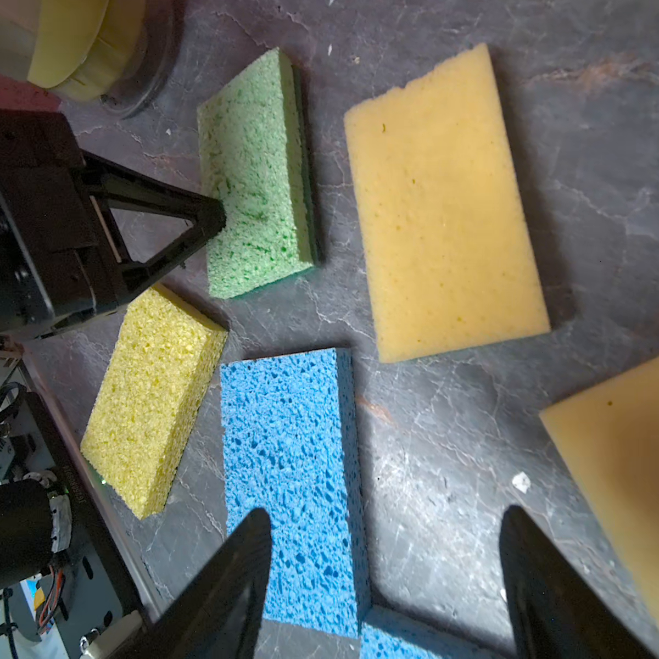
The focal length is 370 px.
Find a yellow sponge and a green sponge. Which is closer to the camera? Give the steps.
Yellow sponge: pixel (168, 346), depth ≈ 22.6 cm
Green sponge: pixel (252, 149), depth ≈ 20.4 cm
Comparison: 20.4 < 22.6
Answer: green sponge
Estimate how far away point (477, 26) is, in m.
0.179
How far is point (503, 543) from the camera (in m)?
0.094
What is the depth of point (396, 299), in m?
0.164
